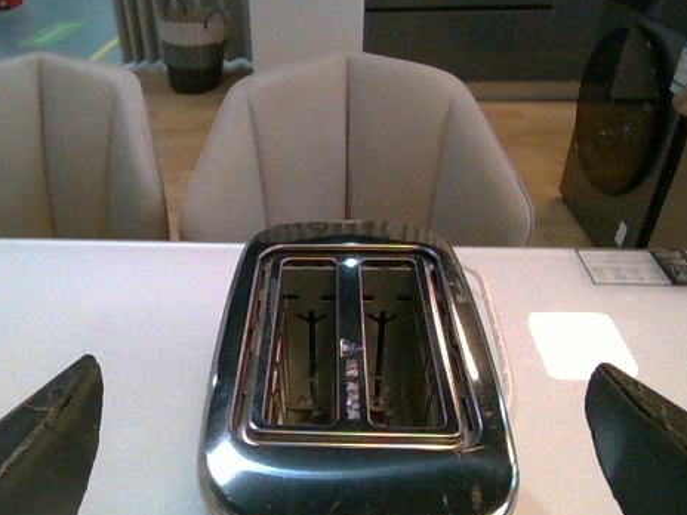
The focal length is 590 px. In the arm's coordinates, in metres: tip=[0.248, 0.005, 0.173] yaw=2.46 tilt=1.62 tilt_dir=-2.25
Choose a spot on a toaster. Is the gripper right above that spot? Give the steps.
Toaster: at (354, 480)
Spot straight below the gripper: below the image
Offset right in the image ≈ 0.014 m
Offset up in the image ≈ 0.105 m
Image right, in the arm's axes = (cos(yaw), sin(yaw)) = (cos(2.46), sin(2.46)) = (-0.777, 0.630)
Image up, in the arm's axes = (-sin(yaw), cos(yaw)) = (-0.630, -0.777)
Move = offset right × image right + offset up × image up = 0.014 × (-0.777, 0.630) + 0.105 × (-0.630, -0.777) = (-0.077, -0.073) m
Target = tip + move = (0.248, 0.005) + (-0.077, -0.073) = (0.171, -0.068) m
Length of the move = √((-0.077)² + (-0.073)²) = 0.106 m
Lined up (within 0.02 m)? 0.106 ≥ 0.02, so no
